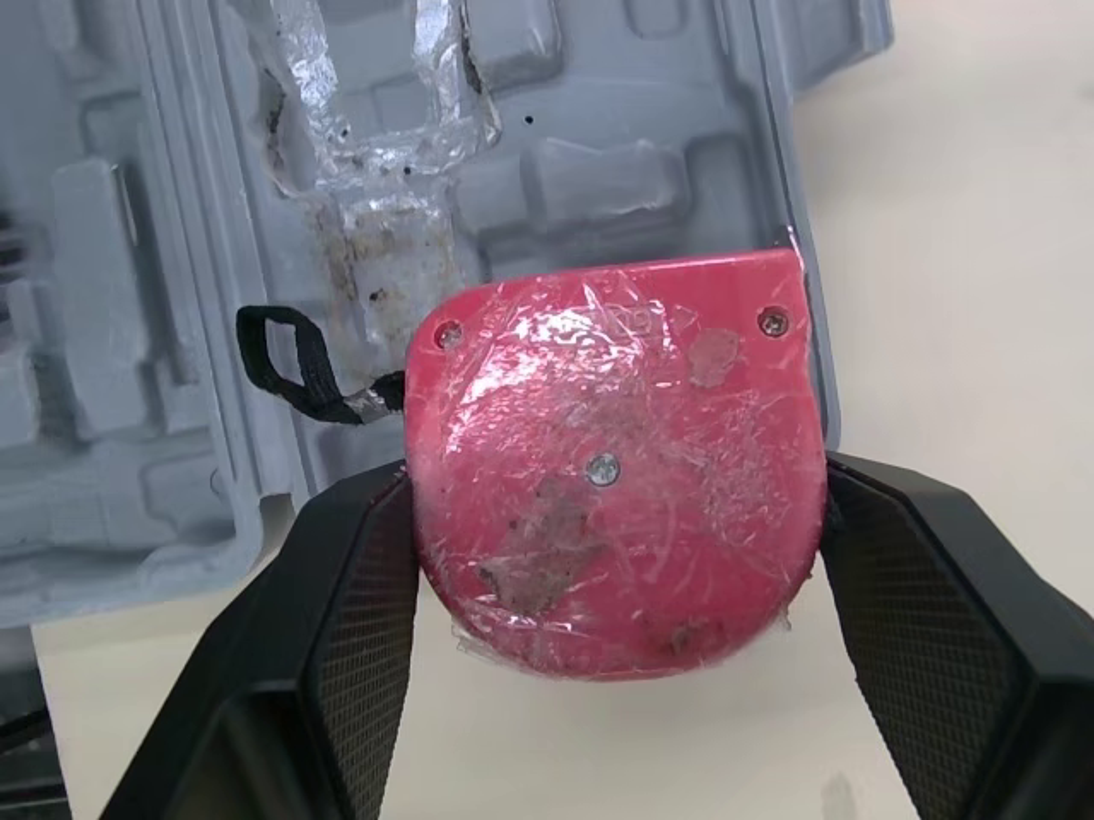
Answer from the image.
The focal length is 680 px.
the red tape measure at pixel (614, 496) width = 5.5 centimeters
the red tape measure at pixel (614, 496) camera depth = 8.9 centimeters
